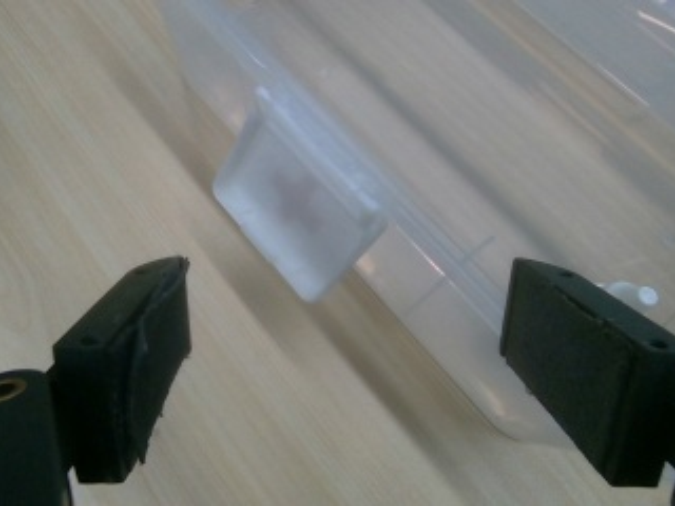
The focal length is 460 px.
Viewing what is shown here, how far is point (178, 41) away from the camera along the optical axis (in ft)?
0.93

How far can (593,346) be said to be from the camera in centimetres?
7.8

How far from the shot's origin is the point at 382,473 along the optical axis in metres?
0.22

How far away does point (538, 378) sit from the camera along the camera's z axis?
9.2 centimetres

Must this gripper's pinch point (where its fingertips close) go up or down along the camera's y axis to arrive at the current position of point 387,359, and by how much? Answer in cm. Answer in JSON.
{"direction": "down", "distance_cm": 4.7}

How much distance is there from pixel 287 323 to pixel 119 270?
0.307 ft

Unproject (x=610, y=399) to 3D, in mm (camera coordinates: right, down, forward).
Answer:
(42, 23, 74)

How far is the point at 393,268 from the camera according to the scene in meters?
0.25

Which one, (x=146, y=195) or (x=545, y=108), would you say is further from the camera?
(x=545, y=108)

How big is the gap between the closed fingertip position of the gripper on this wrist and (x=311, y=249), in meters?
0.07

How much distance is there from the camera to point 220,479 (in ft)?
0.68

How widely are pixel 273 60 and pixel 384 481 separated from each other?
0.805 ft

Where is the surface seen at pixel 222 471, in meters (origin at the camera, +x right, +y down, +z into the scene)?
(-0.054, 0.102, 0.209)

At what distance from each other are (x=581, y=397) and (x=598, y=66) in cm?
29.1

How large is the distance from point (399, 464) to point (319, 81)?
21.9 centimetres

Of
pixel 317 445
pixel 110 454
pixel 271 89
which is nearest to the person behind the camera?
pixel 110 454

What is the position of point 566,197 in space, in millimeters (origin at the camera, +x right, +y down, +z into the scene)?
(129, -32, 270)

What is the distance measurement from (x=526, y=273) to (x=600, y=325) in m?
0.02

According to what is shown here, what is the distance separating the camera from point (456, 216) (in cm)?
26.0

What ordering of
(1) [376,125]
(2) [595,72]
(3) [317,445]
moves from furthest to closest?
1. (2) [595,72]
2. (1) [376,125]
3. (3) [317,445]

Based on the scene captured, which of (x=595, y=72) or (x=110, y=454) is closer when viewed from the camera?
(x=110, y=454)

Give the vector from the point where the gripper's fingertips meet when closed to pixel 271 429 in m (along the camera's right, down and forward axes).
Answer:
(-0.032, 0.078, 0.104)

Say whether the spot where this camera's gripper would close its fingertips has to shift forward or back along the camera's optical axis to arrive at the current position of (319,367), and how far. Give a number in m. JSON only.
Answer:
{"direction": "forward", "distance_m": 0.115}

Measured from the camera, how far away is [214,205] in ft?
0.82

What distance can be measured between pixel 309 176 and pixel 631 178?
0.21 metres

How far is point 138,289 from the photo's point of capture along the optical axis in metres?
0.08
